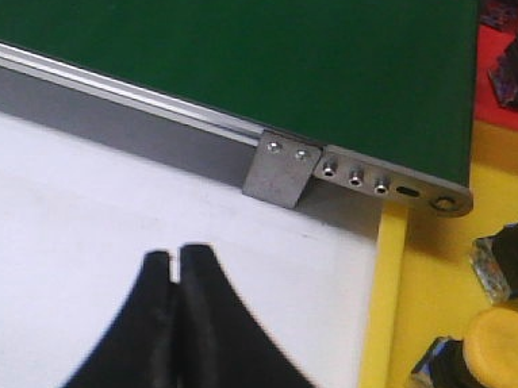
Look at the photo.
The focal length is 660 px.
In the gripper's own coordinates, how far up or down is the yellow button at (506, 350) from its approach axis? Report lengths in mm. 125 millimetres down
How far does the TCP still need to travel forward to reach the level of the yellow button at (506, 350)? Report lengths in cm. About 14.0 centimetres
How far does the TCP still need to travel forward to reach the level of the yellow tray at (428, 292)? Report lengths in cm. About 22.6 centimetres
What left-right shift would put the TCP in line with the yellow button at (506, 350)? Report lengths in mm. 140 millimetres right
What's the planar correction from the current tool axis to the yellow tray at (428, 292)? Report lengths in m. 0.141 metres right; 0.156 metres down
